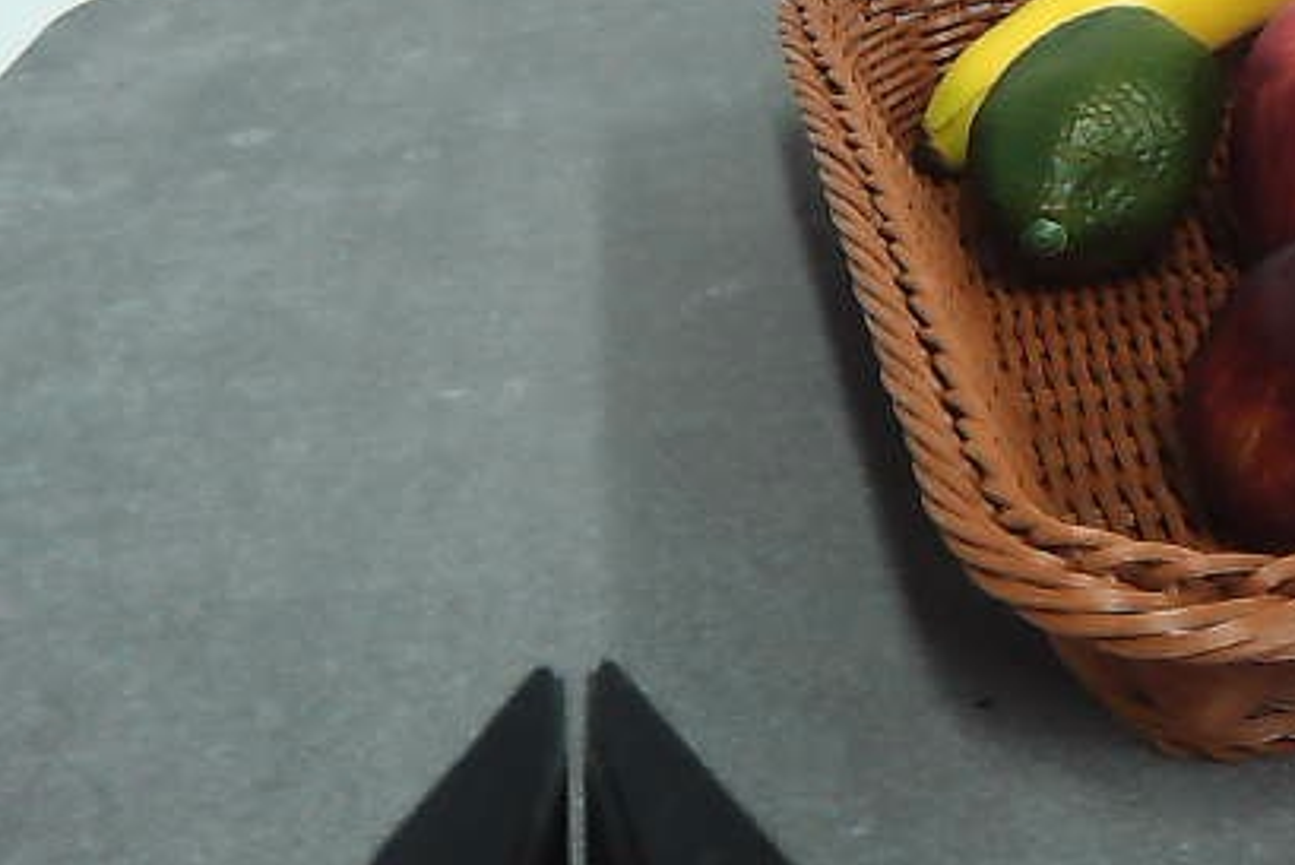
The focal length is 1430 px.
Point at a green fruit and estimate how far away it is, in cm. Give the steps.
Pixel: (1093, 137)
Edges: (1017, 256), (1171, 24)
Apparent span = sqrt((1171 - 1017)^2 + (256 - 24)^2) = 278 px
Physical span: about 6.9 cm
Depth = focal length * physical span / apparent span = 1430 * 6.9 / 278 = 35.5 cm
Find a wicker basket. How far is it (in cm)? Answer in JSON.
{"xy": [1036, 394], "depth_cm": 32.6}
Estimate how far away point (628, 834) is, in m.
0.094
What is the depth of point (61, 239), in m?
0.480
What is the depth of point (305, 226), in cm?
46.7
